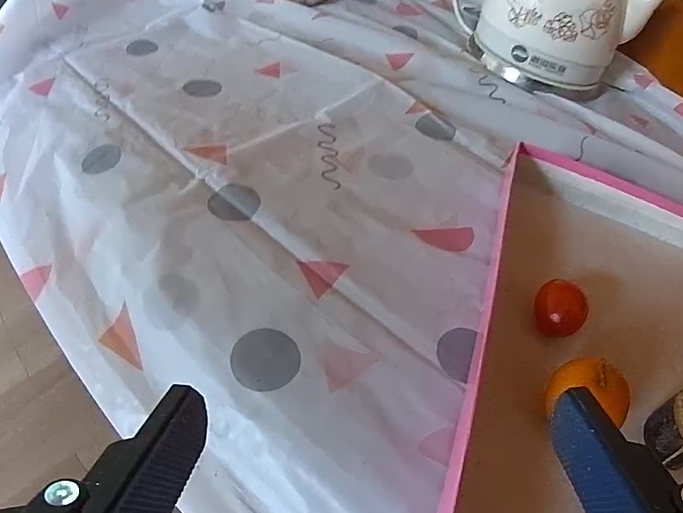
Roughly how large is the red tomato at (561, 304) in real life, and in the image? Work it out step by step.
True size ≈ 3.0 cm
Endpoints: (561, 279), (561, 338)
Apparent size = 338 − 279 = 59 px
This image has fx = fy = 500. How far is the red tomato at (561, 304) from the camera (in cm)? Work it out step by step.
Depth = focal length × true size / apparent size = 500 × 3.0 / 59 = 25.4 cm
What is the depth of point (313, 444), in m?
0.191
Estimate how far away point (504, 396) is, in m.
0.218
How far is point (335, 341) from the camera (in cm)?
22.5
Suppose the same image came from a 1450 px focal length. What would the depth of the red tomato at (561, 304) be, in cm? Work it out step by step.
Depth = focal length × true size / apparent size = 1450 × 3.0 / 59 = 73.7 cm
